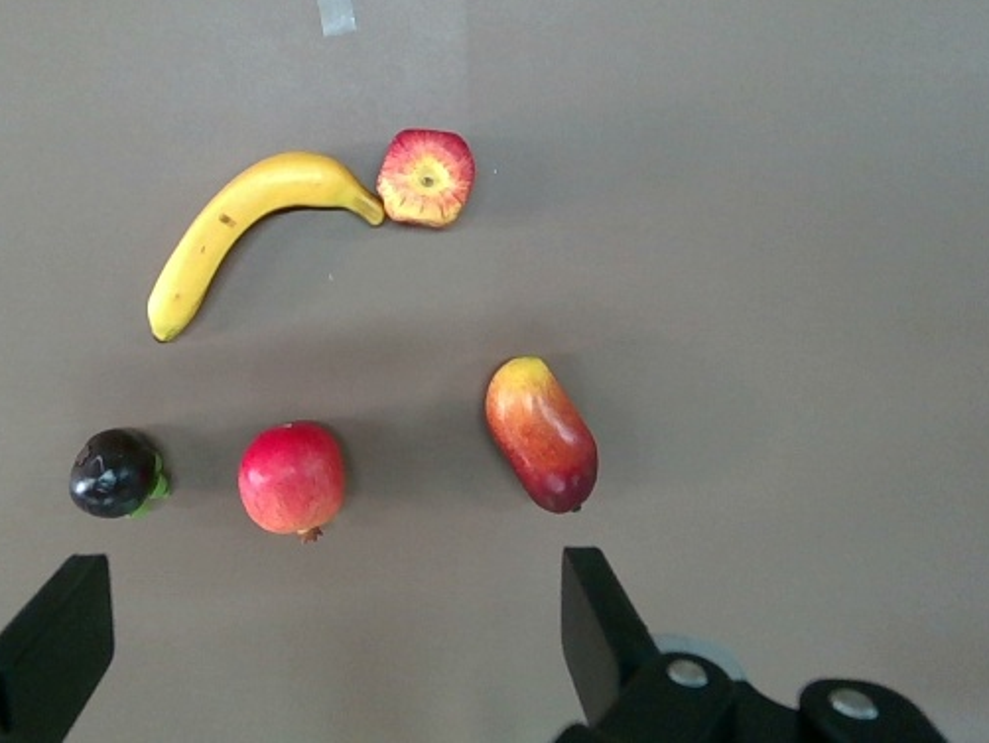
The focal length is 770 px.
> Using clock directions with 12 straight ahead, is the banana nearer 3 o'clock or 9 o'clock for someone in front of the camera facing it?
3 o'clock.
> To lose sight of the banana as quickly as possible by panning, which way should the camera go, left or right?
Right.
